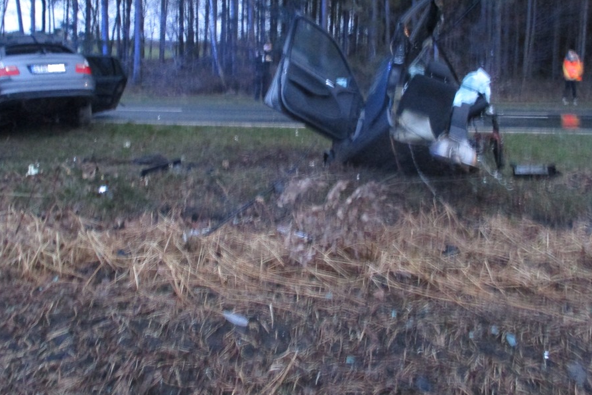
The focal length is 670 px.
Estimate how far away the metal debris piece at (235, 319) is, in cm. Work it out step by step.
Edge pixels: (222, 315), (248, 322)
Real size ≈ 14.9 cm
Size in the image = √((248 − 222)² + (322 − 315)²) = 27 px
Distance = focal length × real size / size in the image = 670 × 14.9 / 27 = 369.7 cm
